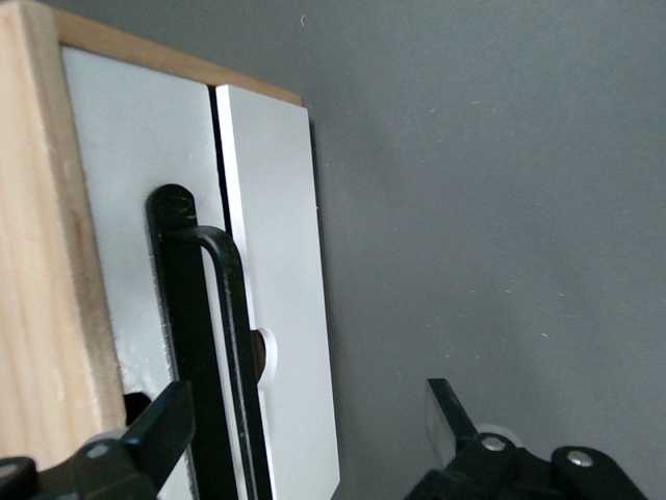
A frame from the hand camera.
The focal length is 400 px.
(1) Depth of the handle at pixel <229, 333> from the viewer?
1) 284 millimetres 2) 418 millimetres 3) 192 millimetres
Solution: 3
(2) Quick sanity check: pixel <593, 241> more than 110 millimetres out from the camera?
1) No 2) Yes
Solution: 2
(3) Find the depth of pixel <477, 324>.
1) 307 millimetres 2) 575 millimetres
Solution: 1
